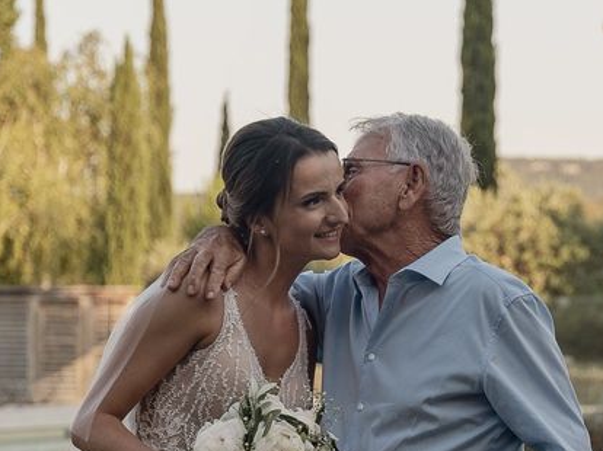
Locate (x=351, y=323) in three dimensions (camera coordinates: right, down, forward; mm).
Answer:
(100, 195, 3399)

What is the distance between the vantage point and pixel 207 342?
325 centimetres

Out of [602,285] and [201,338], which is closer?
[201,338]

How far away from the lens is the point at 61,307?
2572cm

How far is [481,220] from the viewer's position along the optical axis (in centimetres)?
3201

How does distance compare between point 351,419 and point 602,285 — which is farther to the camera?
point 602,285

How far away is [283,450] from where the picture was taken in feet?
9.53

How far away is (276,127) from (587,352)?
24503 millimetres

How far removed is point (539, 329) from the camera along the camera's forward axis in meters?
3.19

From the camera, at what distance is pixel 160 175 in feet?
126

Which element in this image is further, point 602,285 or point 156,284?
point 602,285

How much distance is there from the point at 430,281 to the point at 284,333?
32cm

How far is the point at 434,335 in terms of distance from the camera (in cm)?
323

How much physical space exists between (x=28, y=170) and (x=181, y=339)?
27444 millimetres

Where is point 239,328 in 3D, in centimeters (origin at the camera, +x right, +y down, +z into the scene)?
(-12, 20, 330)

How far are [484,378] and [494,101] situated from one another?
31.4m

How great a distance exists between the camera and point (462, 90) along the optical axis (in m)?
34.3

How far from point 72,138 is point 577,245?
10502 mm

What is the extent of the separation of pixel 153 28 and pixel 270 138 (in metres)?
37.3

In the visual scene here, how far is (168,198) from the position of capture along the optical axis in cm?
3865

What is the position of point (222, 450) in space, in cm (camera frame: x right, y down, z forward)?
(-13, 38, 293)
